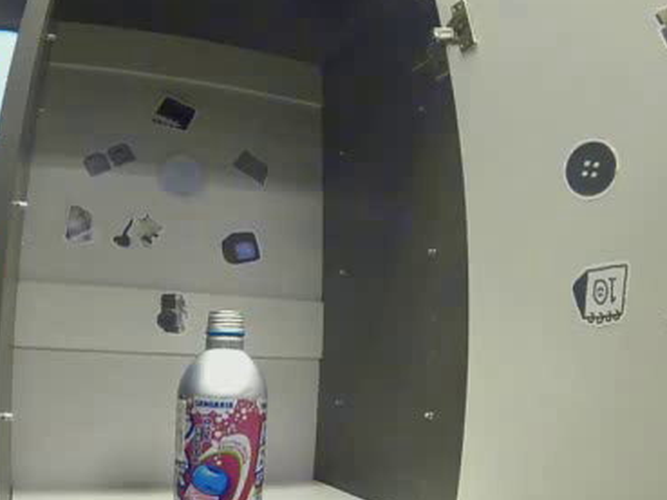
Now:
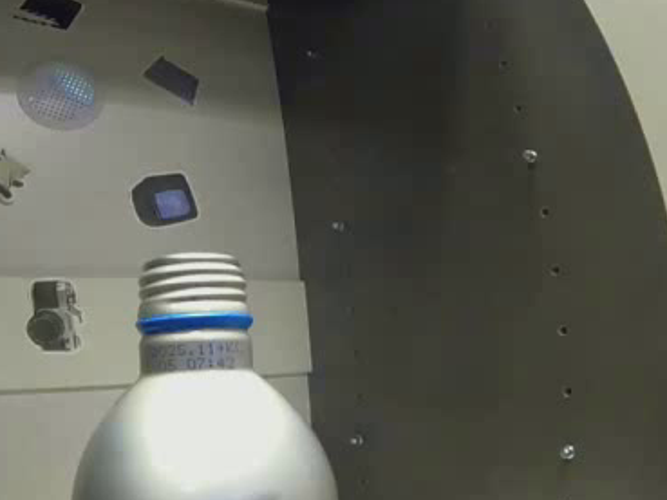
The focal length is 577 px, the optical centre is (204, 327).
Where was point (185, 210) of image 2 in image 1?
[252, 255]
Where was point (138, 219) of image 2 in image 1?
[224, 259]
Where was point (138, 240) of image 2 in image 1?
[223, 273]
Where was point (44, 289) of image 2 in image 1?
[167, 298]
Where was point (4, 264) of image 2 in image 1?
[145, 282]
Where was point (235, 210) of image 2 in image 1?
[284, 255]
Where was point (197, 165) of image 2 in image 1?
[263, 225]
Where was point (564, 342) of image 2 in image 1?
[429, 354]
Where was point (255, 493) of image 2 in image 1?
[237, 386]
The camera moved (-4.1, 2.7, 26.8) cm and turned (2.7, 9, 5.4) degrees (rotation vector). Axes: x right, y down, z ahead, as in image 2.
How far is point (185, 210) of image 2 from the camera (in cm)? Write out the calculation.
Same point in image 1: (252, 255)
Lens distortion: too large to triangulate
Estimated depth ≈ 38.5 cm
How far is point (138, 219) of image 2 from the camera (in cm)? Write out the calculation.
Same point in image 1: (224, 259)
Lens distortion: too large to triangulate
Estimated depth ≈ 37.1 cm
